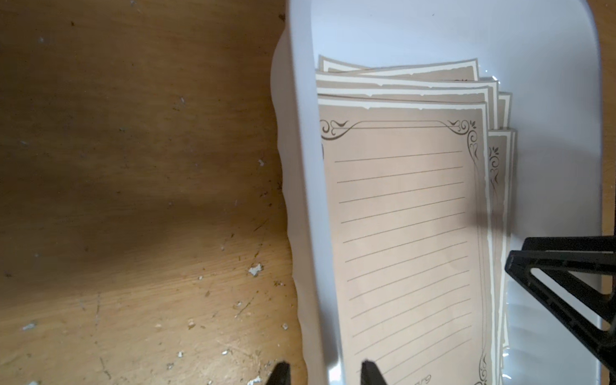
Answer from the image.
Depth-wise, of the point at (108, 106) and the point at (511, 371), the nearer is the point at (108, 106).
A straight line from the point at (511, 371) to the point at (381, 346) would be 6.8 inches long.
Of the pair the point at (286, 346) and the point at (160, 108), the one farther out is the point at (286, 346).
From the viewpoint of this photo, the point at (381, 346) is 7.4 inches away.
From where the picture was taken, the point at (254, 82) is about 6.2 inches away.
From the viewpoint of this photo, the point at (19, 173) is 4.6 inches away.
